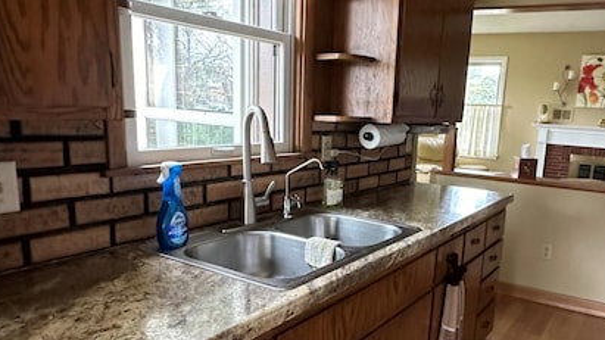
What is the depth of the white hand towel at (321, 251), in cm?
160.5
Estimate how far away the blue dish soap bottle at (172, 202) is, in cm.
139.3
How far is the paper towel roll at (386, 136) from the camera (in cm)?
227.5
